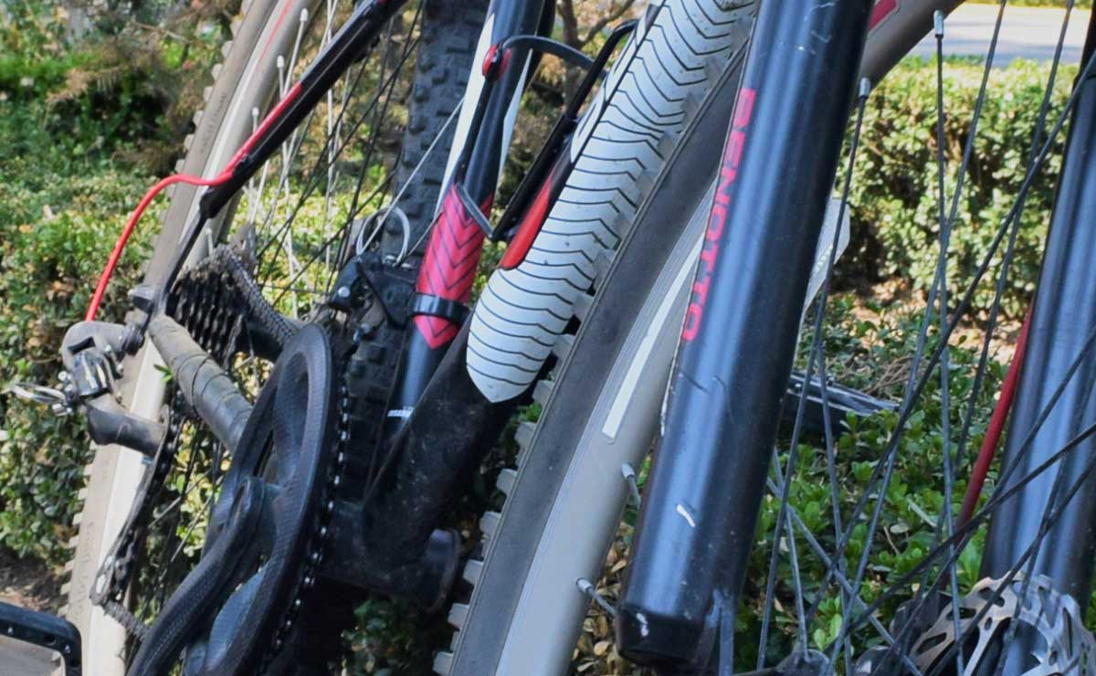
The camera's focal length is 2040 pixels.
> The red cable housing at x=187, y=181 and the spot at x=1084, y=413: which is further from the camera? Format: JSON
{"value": "red cable housing at x=187, y=181"}
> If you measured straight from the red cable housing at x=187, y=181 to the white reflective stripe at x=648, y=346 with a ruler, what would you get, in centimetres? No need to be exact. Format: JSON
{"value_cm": 50}
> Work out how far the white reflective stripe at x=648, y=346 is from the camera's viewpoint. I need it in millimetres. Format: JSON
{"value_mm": 964}
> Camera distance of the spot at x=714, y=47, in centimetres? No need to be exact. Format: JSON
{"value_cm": 97}
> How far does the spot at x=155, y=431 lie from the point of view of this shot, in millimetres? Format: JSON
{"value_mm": 1343}
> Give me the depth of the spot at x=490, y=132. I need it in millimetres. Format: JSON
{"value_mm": 1174}
